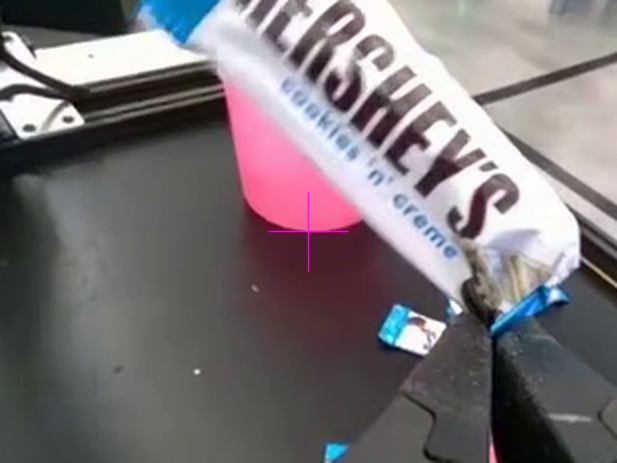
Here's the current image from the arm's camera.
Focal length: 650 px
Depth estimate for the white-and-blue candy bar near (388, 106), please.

9.7 cm

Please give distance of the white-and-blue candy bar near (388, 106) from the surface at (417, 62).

0.9 cm

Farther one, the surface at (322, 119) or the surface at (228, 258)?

the surface at (228, 258)

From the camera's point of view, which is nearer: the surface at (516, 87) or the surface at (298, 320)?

the surface at (298, 320)

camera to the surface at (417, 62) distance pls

9.8 cm

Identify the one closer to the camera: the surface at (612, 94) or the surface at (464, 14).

the surface at (612, 94)

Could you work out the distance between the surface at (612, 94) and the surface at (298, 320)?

256.6 cm

